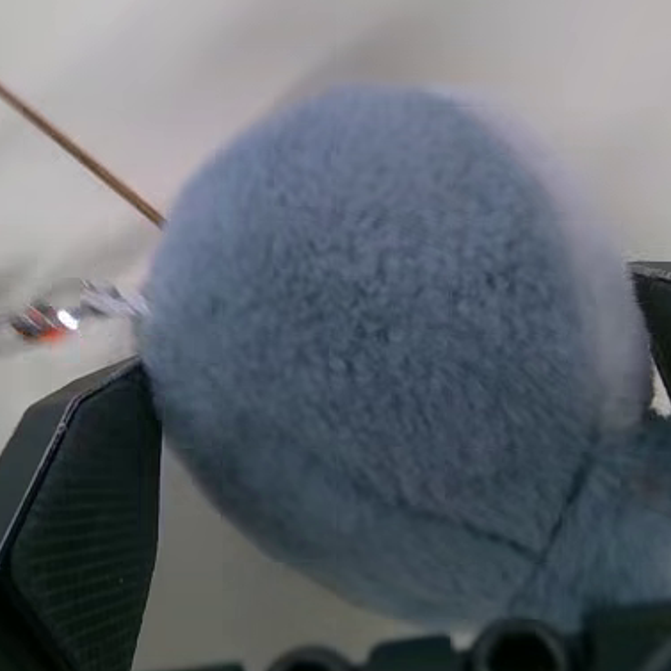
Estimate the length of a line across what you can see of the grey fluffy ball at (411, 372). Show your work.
Physical size: about 5.9 cm
Edges: (174, 452), (635, 297)
Size in pixels = sqrt((635 - 174)^2 + (452 - 297)^2) = 486 px
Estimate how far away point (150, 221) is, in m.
0.148
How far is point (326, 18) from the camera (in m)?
0.170
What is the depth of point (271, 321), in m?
0.082
